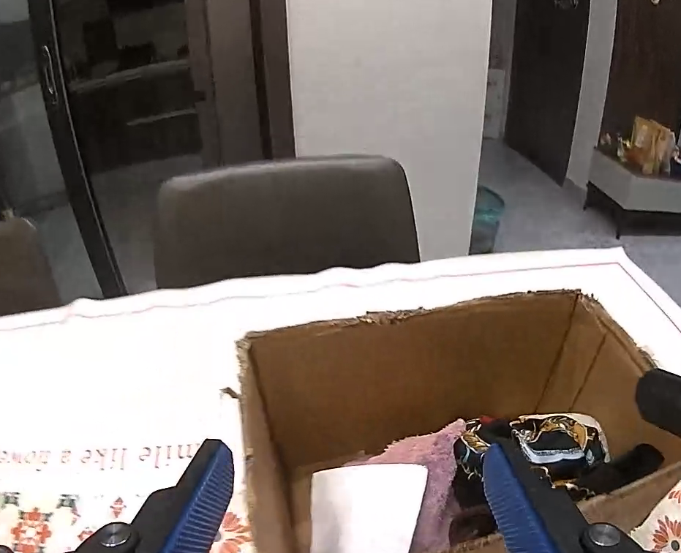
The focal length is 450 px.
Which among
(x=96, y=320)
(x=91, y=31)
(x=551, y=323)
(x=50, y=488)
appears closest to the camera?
(x=551, y=323)

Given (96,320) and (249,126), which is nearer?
(96,320)

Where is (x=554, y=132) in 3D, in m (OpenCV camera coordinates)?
(1.422, -1.014, 2.690)

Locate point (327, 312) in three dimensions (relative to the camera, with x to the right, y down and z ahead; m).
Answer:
(-0.015, 0.041, 0.515)

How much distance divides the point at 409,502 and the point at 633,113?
2.708 meters

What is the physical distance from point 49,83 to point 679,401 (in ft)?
5.246

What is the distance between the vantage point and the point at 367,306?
0.521 metres

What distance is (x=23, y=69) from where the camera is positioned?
1.096 m

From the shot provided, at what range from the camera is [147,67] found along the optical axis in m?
2.746

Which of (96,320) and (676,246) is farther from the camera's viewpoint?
(676,246)

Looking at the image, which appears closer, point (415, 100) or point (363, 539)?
point (363, 539)

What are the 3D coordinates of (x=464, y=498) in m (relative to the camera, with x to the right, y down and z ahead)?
(0.072, 0.127, 0.230)

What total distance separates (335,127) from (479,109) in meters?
0.455

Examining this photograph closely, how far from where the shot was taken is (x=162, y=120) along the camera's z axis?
2970mm

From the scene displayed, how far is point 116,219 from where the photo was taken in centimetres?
243.9

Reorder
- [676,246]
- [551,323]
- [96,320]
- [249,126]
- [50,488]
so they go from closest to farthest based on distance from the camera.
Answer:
[551,323], [50,488], [96,320], [249,126], [676,246]

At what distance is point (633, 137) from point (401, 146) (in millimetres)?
1621

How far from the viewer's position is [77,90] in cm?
270.9

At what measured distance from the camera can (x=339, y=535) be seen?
219 millimetres

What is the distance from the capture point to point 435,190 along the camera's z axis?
1450 mm

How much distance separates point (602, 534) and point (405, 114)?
135.0 cm

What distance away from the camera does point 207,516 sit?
9.2 centimetres

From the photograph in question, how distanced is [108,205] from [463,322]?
2.891 metres
